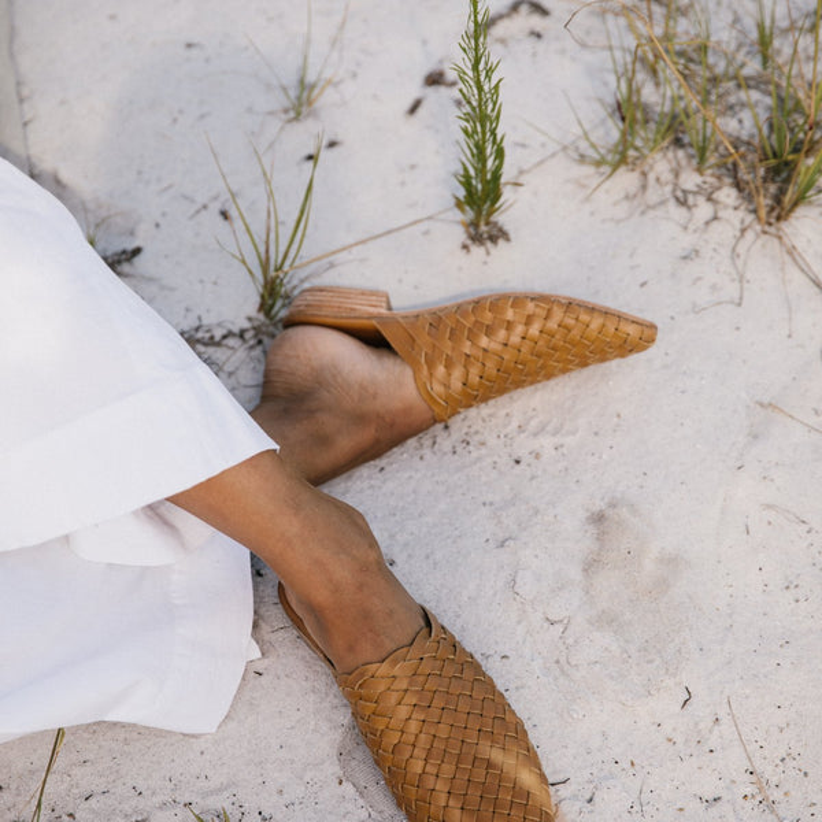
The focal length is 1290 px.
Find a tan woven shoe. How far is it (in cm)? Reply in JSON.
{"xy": [478, 339], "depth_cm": 88.2}
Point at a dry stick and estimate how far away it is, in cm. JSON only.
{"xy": [365, 240], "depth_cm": 99.8}
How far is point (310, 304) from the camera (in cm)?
92.5
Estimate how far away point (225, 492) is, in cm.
70.1
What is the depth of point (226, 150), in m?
1.04
